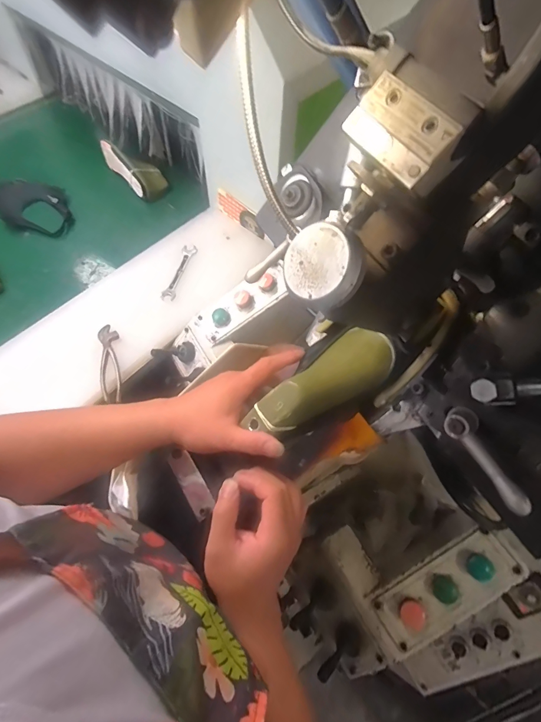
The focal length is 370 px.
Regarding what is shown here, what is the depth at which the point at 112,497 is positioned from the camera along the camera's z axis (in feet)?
2.192

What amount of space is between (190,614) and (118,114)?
3.849 feet

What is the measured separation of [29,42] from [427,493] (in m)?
1.686

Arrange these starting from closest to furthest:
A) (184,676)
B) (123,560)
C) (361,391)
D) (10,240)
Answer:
(184,676) → (123,560) → (361,391) → (10,240)

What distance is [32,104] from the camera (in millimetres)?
1213

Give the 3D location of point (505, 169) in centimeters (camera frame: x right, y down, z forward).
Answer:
(15.2, -12.3, 24.0)

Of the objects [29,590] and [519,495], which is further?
[519,495]

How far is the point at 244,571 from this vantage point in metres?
0.339

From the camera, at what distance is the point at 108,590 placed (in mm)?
250

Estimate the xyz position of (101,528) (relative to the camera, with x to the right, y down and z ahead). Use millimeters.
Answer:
(-145, 143, 318)

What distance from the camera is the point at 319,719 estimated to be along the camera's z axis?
1.204 m

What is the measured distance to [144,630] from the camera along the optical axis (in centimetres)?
24.8

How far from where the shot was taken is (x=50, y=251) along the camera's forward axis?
985 mm

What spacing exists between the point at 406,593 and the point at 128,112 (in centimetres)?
123.2

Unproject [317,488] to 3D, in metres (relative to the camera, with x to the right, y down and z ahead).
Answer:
(0.082, 0.219, 0.639)

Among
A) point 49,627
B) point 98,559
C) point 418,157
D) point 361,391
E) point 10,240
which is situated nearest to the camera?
point 418,157

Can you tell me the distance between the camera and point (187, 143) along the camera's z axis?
921 millimetres

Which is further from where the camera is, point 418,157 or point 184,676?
point 184,676

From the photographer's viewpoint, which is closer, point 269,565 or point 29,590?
point 29,590

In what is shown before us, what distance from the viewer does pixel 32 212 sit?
102.4 cm

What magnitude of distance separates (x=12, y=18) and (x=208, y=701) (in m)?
1.664

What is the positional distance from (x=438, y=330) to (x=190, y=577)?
1.096 feet

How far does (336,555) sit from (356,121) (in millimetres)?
609
